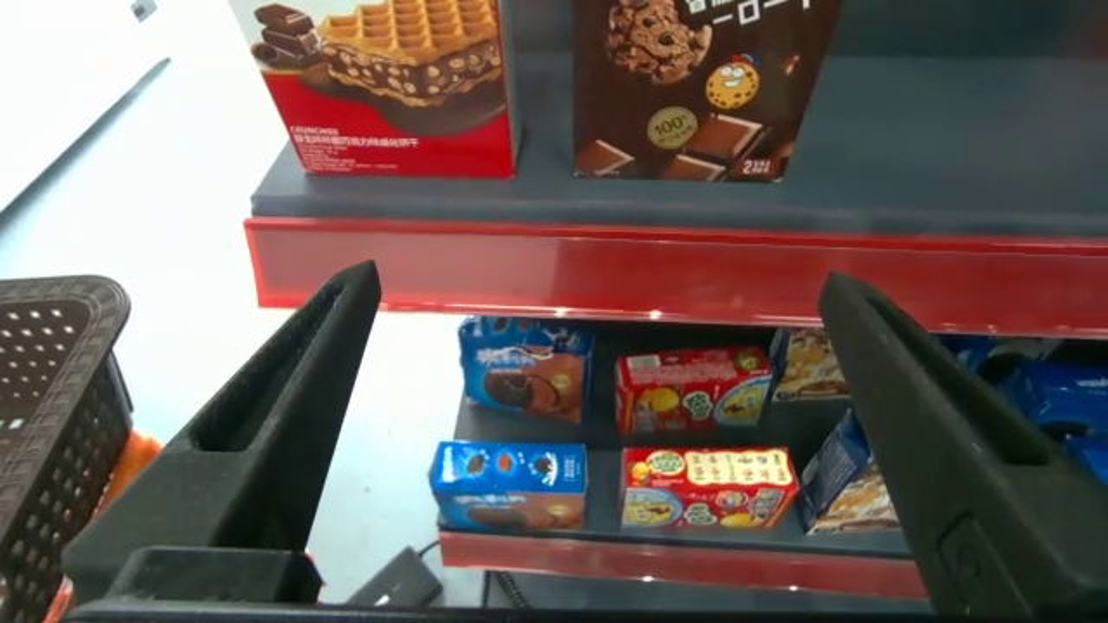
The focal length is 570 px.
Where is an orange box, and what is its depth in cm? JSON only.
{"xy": [695, 487], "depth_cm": 49.9}
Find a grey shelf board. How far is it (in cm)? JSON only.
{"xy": [953, 146], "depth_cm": 26.4}
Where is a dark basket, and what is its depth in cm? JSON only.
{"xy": [63, 314], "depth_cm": 30.4}
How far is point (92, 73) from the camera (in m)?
1.87
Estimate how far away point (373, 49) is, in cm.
21.7
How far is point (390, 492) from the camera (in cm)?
113.0
